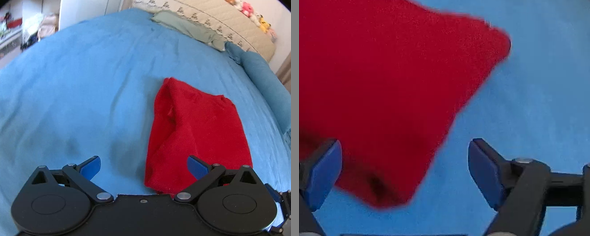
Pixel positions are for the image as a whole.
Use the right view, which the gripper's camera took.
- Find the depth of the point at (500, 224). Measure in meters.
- Roughly 0.070 m from the viewpoint.
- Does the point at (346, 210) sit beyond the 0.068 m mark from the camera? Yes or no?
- Yes.
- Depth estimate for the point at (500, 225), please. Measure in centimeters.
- About 7.0 cm from the camera.
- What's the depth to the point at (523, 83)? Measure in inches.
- Approximately 13.7 in.
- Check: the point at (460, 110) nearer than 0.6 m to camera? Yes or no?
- Yes.
